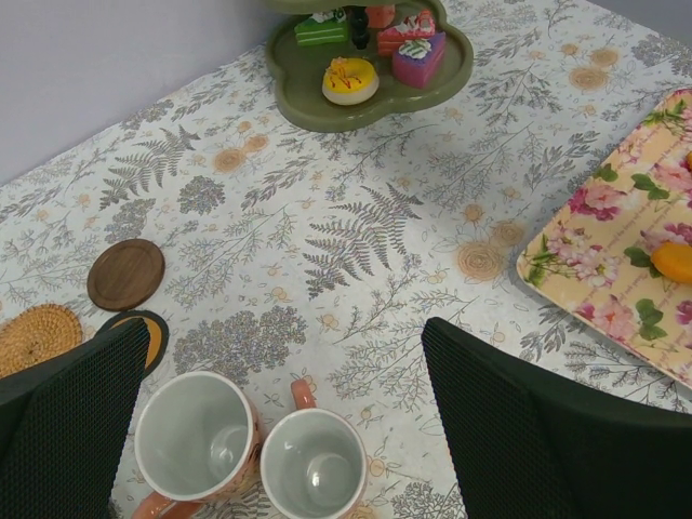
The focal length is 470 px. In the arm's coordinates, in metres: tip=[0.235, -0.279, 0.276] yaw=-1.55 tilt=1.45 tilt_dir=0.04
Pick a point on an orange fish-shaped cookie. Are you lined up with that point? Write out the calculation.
Orange fish-shaped cookie: pixel (691, 267)
Going straight down, the gripper lands at: (347, 458)
Error right in the image ≈ 0.287 m
Error up in the image ≈ 0.133 m
Image right, in the arm's axes = (cos(yaw), sin(yaw)) = (cos(-1.55), sin(-1.55)) = (0.021, -1.000)
Image up, in the arm's axes = (-sin(yaw), cos(yaw)) = (1.000, 0.021)
Move = error right × image right + error up × image up = 0.287 × (0.021, -1.000) + 0.133 × (1.000, 0.021) = (0.139, -0.284) m
Target = tip + move = (0.235, -0.279) + (0.139, -0.284) = (0.374, -0.563) m
Distance to move = √(0.139² + (-0.284)²) = 0.316 m
Lined up (within 0.02 m)? 0.316 ≥ 0.02, so no
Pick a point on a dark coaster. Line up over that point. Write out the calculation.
Dark coaster: pixel (128, 269)
Going straight down, the gripper lands at: (347, 458)
Error right in the image ≈ -0.229 m
Error up in the image ≈ 0.205 m
Image right, in the arm's axes = (cos(yaw), sin(yaw)) = (cos(-1.55), sin(-1.55)) = (0.021, -1.000)
Image up, in the arm's axes = (-sin(yaw), cos(yaw)) = (1.000, 0.021)
Move = error right × image right + error up × image up = -0.229 × (0.021, -1.000) + 0.205 × (1.000, 0.021) = (0.200, 0.233) m
Target = tip + move = (0.235, -0.279) + (0.200, 0.233) = (0.435, -0.046) m
Distance to move = √(0.200² + 0.233²) = 0.307 m
Lined up to begin with (within 0.02 m)? 0.307 ≥ 0.02, so no
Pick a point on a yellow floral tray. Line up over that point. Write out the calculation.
Yellow floral tray: pixel (637, 208)
Going straight down, the gripper lands at: (347, 458)
Error right in the image ≈ 0.282 m
Error up in the image ≈ 0.209 m
Image right, in the arm's axes = (cos(yaw), sin(yaw)) = (cos(-1.55), sin(-1.55)) = (0.021, -1.000)
Image up, in the arm's axes = (-sin(yaw), cos(yaw)) = (1.000, 0.021)
Move = error right × image right + error up × image up = 0.282 × (0.021, -1.000) + 0.209 × (1.000, 0.021) = (0.215, -0.278) m
Target = tip + move = (0.235, -0.279) + (0.215, -0.278) = (0.450, -0.557) m
Distance to move = √(0.215² + (-0.278)²) = 0.351 m
Lined up to begin with (within 0.02 m)? 0.351 ≥ 0.02, so no
